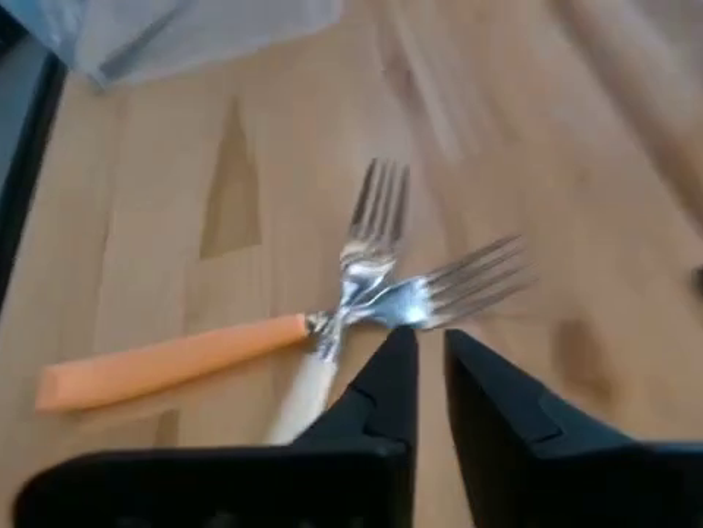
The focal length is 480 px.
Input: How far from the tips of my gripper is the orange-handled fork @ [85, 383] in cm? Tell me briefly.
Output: Close to 15.9 centimeters.
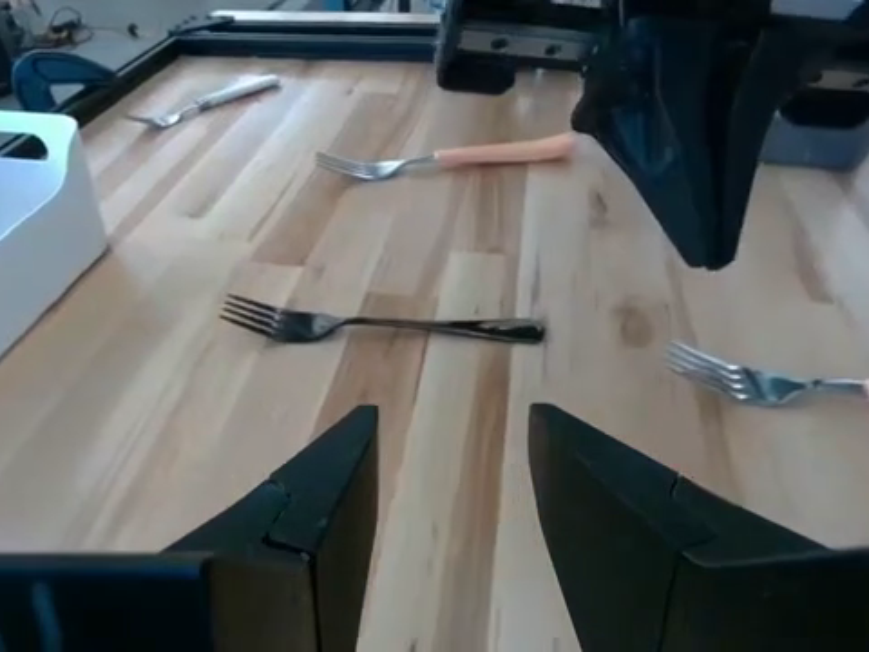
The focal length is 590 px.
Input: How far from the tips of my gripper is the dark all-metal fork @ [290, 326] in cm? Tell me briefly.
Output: Close to 22.9 centimeters.
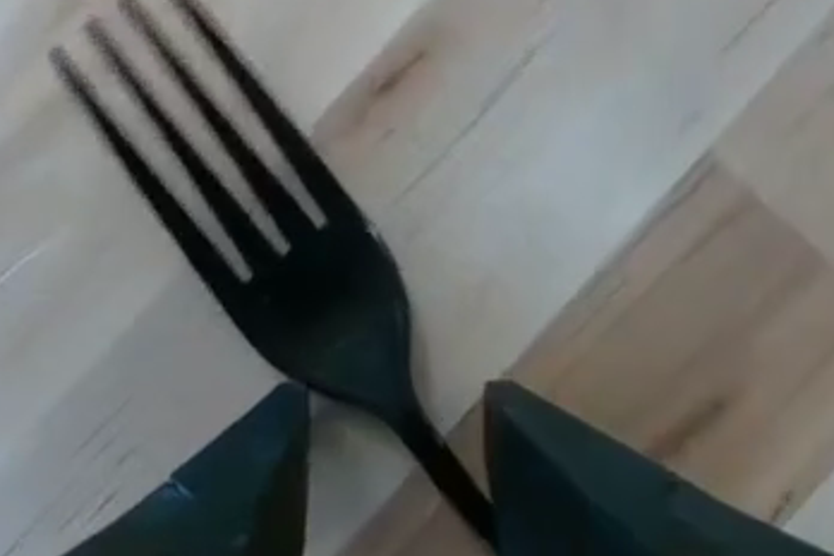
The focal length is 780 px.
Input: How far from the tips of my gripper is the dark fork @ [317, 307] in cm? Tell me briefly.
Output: Close to 2.4 centimeters.
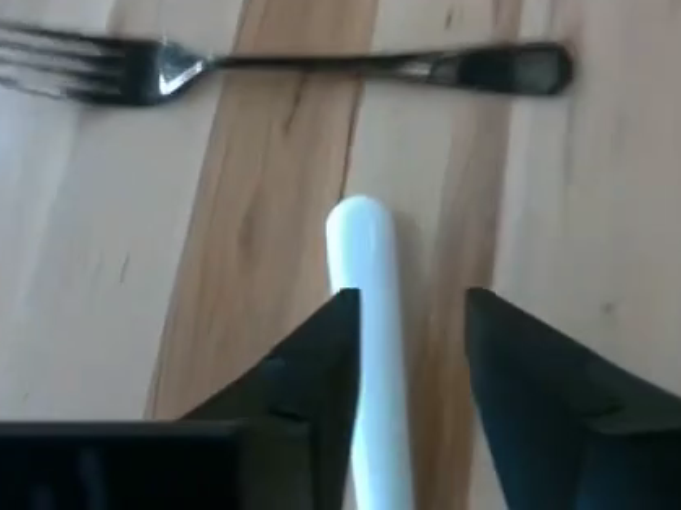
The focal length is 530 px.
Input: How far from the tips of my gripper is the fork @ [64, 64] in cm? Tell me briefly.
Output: Close to 14.3 centimeters.
